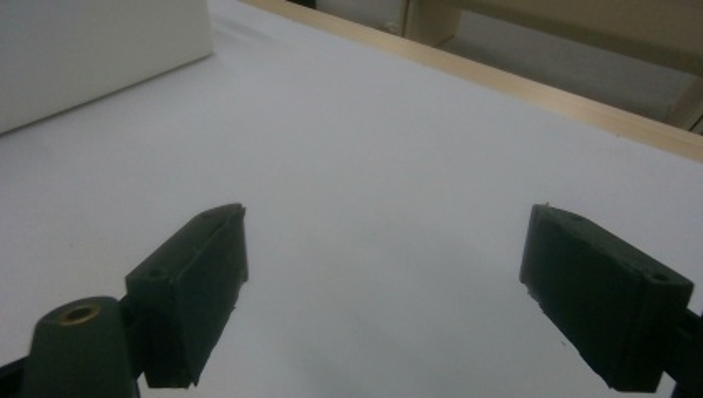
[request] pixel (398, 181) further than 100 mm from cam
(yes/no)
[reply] yes
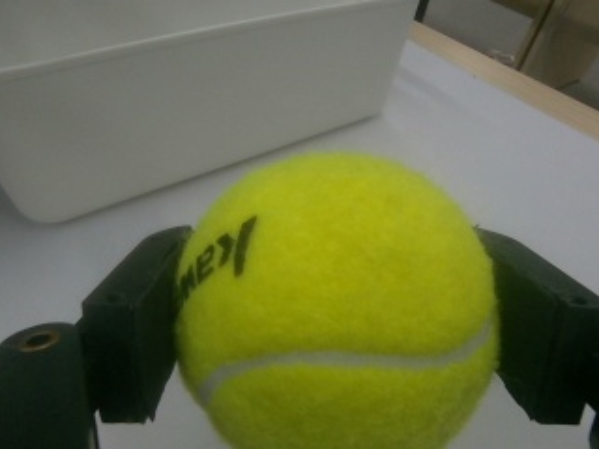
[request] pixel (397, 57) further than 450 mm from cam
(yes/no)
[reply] no
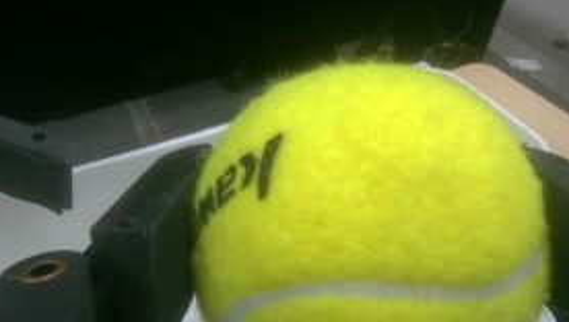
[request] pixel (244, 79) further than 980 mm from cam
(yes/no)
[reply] yes
